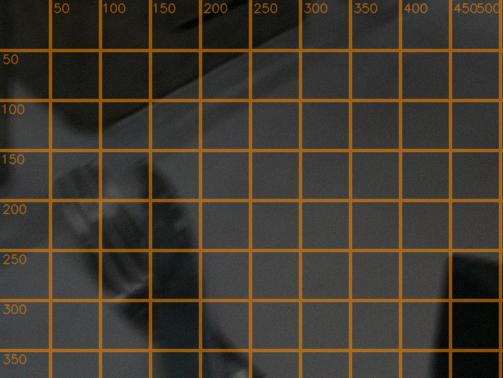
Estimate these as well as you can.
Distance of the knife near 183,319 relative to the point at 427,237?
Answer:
Roughly 10.5 cm in a straight line.
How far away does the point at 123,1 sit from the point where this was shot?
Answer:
19.2 cm.
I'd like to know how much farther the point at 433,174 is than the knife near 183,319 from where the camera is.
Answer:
Roughly 9.0 cm farther from the camera.
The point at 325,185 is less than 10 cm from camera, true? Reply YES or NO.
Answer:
NO
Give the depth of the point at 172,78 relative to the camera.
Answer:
24.2 cm or so.
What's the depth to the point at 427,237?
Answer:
It's about 23.3 cm away.
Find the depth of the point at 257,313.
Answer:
Roughly 18.8 cm.
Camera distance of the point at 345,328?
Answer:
Approximately 19.3 cm.
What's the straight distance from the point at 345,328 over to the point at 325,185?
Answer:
Estimated: 6.2 cm.
